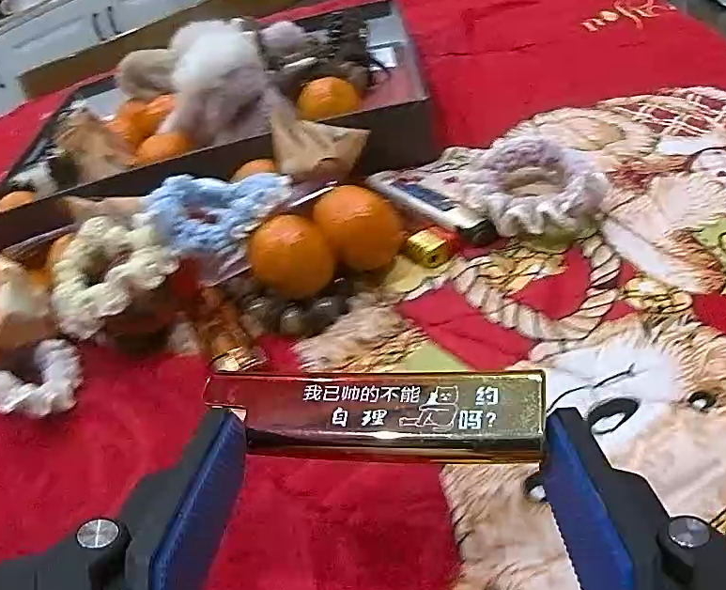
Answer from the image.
**How far off is point (579, 504) from point (516, 326) (cm)? Digits only.**
13.4

**What's the camera depth reading for point (516, 326) (cm)? Digits only.**
21.7

**Pick the nearer of point (339, 437) and point (38, 68).**
point (339, 437)

